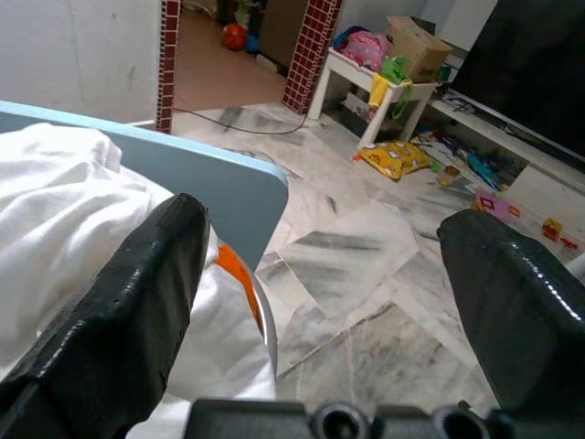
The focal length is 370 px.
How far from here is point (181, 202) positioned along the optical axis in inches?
3.67

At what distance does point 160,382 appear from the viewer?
0.245 feet

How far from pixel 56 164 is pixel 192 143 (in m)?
0.194

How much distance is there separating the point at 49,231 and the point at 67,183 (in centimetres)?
5.1

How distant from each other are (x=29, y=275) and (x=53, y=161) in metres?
0.091

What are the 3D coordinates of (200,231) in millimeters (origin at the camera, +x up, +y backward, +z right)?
(-4, -92, -22)

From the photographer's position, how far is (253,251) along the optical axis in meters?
0.499

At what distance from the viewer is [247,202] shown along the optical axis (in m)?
0.460

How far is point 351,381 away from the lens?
980 millimetres

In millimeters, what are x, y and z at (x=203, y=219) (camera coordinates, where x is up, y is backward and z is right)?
(-1, -97, -23)

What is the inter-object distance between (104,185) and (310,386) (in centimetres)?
84.1

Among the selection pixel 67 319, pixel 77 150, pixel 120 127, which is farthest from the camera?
pixel 120 127

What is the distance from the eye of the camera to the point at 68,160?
262 millimetres

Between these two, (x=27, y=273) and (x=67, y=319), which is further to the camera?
(x=27, y=273)

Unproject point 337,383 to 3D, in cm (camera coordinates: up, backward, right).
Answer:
(-43.2, -96.8, 12.1)

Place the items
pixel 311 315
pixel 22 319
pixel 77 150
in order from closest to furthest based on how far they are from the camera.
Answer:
pixel 22 319, pixel 77 150, pixel 311 315

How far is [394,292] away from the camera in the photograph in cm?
126.8

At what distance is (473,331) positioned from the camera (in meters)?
0.086

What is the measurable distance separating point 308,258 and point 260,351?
1016 mm

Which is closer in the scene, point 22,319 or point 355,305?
point 22,319

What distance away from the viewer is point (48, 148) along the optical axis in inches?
10.46

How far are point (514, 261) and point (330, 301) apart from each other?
1133 mm

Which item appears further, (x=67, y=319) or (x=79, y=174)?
(x=79, y=174)
